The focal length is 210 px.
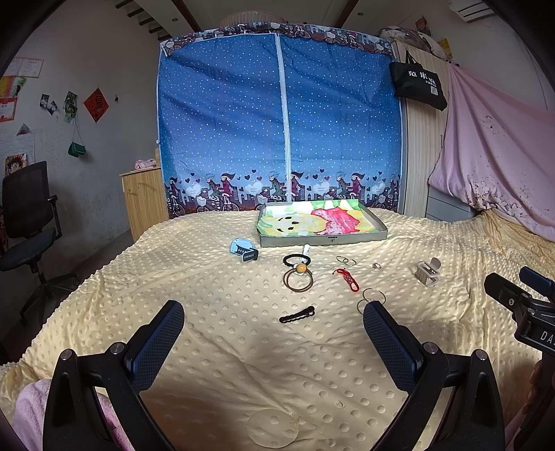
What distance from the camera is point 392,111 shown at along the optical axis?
1000 mm

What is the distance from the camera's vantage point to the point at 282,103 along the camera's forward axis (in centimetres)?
100.7

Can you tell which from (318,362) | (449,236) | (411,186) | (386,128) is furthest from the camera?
(411,186)

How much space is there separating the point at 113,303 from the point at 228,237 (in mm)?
353

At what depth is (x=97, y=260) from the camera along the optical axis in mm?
1674

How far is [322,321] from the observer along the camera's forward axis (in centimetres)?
29.8

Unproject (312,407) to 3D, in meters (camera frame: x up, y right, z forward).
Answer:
(-0.175, 0.040, 0.175)

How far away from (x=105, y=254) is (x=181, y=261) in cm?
210.4

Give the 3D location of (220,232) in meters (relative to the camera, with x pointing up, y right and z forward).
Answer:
(0.027, -0.154, 0.604)

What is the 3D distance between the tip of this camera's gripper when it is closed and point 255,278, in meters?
0.264

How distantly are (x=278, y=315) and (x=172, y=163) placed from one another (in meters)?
1.173

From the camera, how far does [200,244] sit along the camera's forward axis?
1.766 ft

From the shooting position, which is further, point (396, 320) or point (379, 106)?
point (379, 106)

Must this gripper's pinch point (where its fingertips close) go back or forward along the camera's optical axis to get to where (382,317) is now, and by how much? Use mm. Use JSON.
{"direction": "back", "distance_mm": 43}

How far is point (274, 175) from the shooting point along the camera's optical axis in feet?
3.748

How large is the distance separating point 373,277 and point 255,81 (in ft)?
3.805

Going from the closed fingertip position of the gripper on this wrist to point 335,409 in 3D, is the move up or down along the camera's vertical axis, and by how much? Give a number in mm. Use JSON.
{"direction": "down", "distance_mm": 142}

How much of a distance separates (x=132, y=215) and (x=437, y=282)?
6.015ft

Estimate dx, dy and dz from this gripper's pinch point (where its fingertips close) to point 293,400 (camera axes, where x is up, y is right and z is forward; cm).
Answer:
(-13.7, 2.1, 5.3)

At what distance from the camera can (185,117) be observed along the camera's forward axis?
3.377ft

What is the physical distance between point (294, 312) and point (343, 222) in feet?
1.362

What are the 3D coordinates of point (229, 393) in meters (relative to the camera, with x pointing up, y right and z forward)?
(-0.168, -0.050, 0.190)

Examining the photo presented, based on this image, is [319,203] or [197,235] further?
[319,203]

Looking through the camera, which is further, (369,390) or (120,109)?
(120,109)

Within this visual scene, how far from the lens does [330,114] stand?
1.015 m

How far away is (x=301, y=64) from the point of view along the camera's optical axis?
90.6 cm

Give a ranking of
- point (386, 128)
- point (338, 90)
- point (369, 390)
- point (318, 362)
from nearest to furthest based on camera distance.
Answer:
1. point (369, 390)
2. point (318, 362)
3. point (338, 90)
4. point (386, 128)
